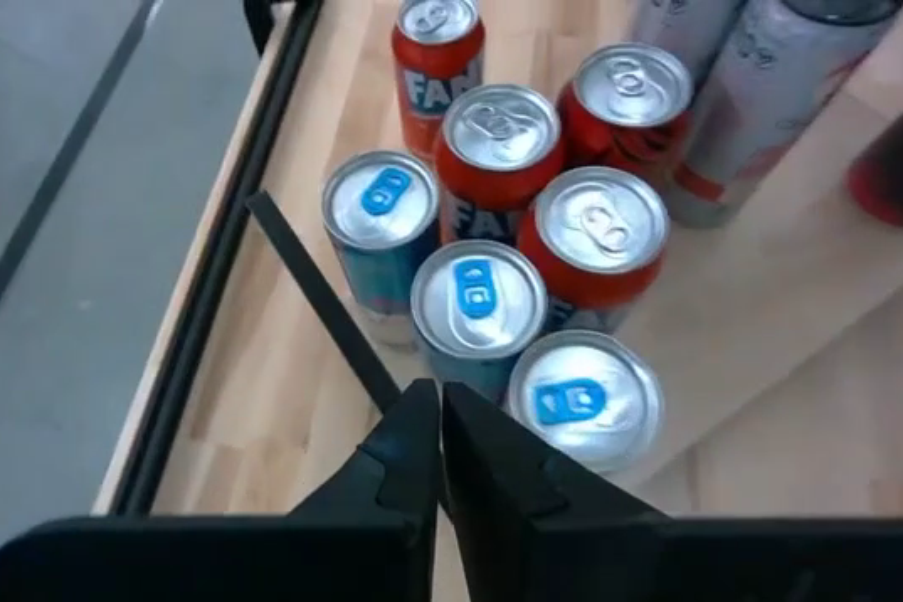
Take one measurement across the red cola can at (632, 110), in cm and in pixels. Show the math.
Physical span ≈ 6.1 cm
Edges: (561, 95), (689, 123)
Apparent span = √((689 − 561)² + (123 − 95)²) = 131 px
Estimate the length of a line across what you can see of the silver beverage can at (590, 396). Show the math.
Physical span ≈ 5.3 cm
Edges: (524, 355), (656, 438)
Apparent span = √((656 − 524)² + (438 − 355)²) = 156 px
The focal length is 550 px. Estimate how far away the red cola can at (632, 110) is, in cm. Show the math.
Distance from the camera = focal length × physical span ÷ apparent span = 550 × 6.1 ÷ 131 = 25.6 cm
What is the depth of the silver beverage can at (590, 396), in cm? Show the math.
Distance from the camera = focal length × physical span ÷ apparent span = 550 × 5.3 ÷ 156 = 18.7 cm
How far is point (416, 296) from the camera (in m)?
0.21
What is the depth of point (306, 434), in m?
0.38
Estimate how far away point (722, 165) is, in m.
0.31
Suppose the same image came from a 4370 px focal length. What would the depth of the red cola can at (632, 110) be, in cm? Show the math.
Distance from the camera = focal length × physical span ÷ apparent span = 4370 × 6.1 ÷ 131 = 203.5 cm
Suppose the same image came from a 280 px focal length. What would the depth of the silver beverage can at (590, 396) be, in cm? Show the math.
Distance from the camera = focal length × physical span ÷ apparent span = 280 × 5.3 ÷ 156 = 9.5 cm
